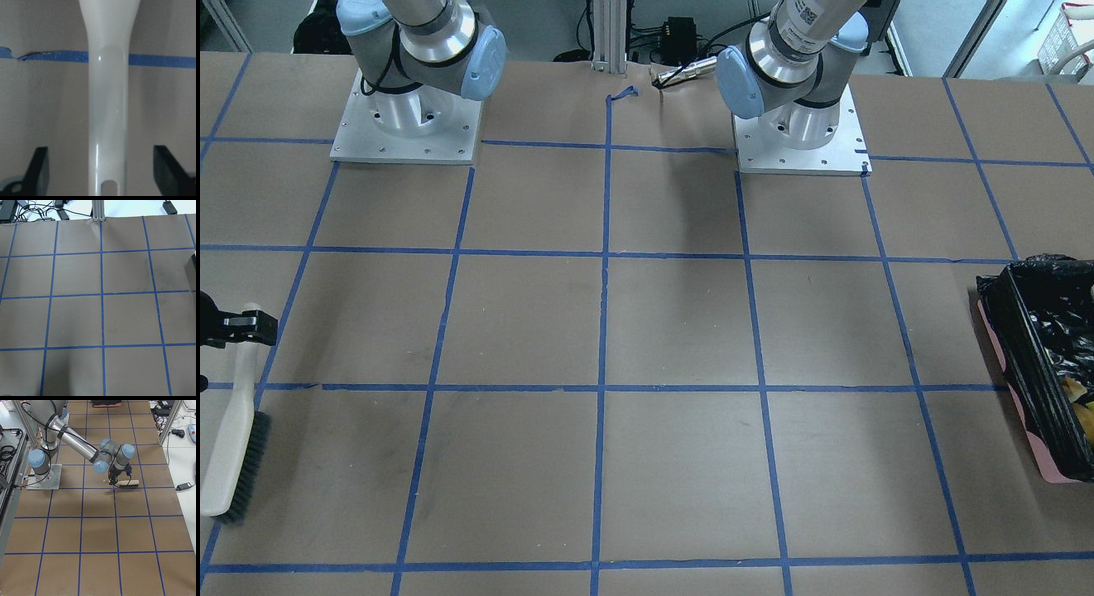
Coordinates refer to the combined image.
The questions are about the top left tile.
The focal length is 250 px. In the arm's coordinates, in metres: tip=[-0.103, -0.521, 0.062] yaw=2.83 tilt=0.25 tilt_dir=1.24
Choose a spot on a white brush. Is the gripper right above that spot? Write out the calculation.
White brush: at (110, 46)
Going straight down, the gripper lands at: (99, 147)
Gap right in the picture ≈ 0.009 m
Gap up in the picture ≈ 0.065 m
Picture right, in the arm's axes = (cos(yaw), sin(yaw)) = (cos(2.83), sin(2.83)) = (-0.952, 0.307)
Picture up, in the arm's axes = (-sin(yaw), cos(yaw)) = (-0.307, -0.952)
Move = gap right × picture right + gap up × picture up = 0.009 × (-0.952, 0.307) + 0.065 × (-0.307, -0.952) = (-0.029, -0.059) m
Target = tip + move = (-0.103, -0.521) + (-0.029, -0.059) = (-0.132, -0.580) m
Length of the move = √((-0.029)² + (-0.059)²) = 0.066 m
Lined up (within 0.02 m)? 0.066 ≥ 0.02, so no
